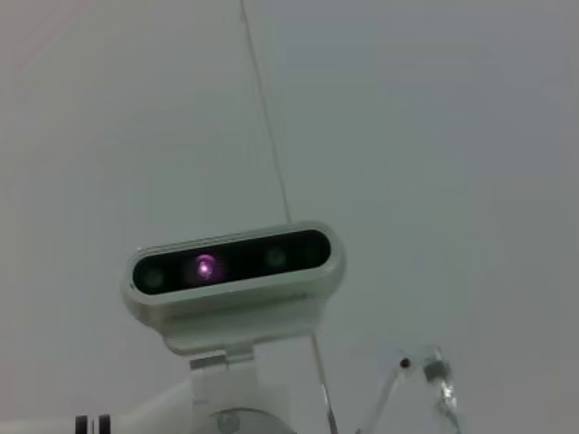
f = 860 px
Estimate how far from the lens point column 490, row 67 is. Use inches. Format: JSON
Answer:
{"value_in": 31.0}
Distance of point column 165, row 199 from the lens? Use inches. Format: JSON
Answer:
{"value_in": 29.7}
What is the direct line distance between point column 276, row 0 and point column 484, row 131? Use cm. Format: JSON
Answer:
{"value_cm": 22.0}
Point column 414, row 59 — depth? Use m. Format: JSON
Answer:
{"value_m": 0.781}
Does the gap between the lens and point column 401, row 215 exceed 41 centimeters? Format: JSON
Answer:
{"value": true}
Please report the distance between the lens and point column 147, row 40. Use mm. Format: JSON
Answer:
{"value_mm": 757}
